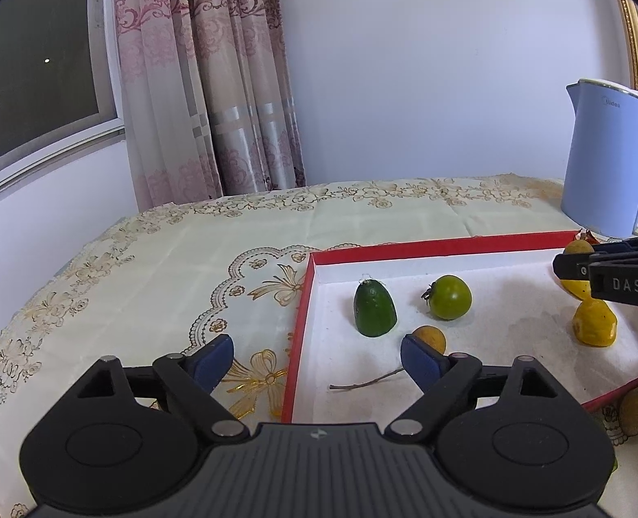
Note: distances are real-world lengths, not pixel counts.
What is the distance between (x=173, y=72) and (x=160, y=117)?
13.1 cm

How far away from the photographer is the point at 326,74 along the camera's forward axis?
3.449 feet

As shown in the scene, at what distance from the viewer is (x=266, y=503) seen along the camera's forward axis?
0.131 ft

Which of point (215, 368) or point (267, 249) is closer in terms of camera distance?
point (215, 368)

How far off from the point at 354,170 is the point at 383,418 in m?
1.157

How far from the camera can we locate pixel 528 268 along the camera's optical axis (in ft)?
0.872

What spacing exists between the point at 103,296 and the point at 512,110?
4.146 ft

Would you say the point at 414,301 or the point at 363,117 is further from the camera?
the point at 363,117

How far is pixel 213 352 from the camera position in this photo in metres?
0.113

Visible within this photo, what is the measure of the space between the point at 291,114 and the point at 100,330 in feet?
3.724

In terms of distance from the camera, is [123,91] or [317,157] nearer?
[123,91]

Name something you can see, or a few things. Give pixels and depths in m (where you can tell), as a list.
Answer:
- thin twig (368, 383): 0.193 m
- green tomato (449, 297): 0.217 m
- small orange fruit (433, 338)
- dark green fruit (375, 308): 0.219 m

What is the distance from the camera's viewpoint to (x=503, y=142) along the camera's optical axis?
921 millimetres

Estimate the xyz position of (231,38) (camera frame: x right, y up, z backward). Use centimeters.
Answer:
(-25.7, 65.7, -70.1)

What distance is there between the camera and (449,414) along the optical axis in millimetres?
66

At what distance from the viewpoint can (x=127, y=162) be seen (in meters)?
0.790

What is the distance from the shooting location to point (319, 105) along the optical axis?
1132 millimetres

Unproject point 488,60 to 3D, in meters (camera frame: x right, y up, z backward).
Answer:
(0.603, 0.711, -0.786)
